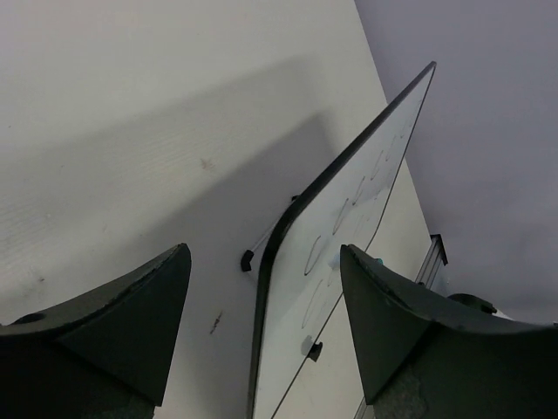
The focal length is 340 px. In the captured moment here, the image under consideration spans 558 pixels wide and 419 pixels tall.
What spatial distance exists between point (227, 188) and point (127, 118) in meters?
0.129

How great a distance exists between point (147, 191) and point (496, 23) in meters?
0.792

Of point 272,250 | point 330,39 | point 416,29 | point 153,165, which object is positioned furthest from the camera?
point 416,29

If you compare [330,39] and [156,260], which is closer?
[156,260]

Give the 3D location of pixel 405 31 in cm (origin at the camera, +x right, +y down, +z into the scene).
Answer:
(30.4, -42.9, 80.3)

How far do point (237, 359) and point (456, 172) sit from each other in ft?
2.487

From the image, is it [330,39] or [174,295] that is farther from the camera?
[330,39]

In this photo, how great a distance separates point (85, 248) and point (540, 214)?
946 mm

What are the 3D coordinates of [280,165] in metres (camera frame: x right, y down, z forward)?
(0.004, -0.067, 0.480)

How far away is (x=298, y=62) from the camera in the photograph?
55.9 cm

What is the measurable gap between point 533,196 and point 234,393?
0.818m

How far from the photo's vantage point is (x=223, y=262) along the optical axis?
377 mm

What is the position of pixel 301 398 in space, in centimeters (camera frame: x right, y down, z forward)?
(3.1, 23.8, 43.8)

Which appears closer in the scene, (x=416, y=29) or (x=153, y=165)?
(x=153, y=165)

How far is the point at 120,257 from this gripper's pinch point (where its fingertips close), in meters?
0.193

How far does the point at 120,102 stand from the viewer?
31.4 centimetres

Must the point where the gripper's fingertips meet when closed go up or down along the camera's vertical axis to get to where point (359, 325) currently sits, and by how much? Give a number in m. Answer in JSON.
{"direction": "down", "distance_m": 0.021}

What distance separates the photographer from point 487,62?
2.435ft

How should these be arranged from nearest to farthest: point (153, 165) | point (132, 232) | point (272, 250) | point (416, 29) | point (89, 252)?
1. point (272, 250)
2. point (89, 252)
3. point (132, 232)
4. point (153, 165)
5. point (416, 29)

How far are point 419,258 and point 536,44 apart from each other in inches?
20.21

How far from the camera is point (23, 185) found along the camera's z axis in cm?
24.7

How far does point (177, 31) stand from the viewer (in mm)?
376

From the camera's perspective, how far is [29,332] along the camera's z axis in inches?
2.44

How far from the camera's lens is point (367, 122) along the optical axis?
2.401 feet

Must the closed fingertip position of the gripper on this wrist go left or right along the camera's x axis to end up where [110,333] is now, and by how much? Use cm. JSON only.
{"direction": "left", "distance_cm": 3.4}

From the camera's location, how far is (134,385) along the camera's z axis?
92 millimetres

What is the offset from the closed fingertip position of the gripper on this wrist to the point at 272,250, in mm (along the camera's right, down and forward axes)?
(3, 0, 7)
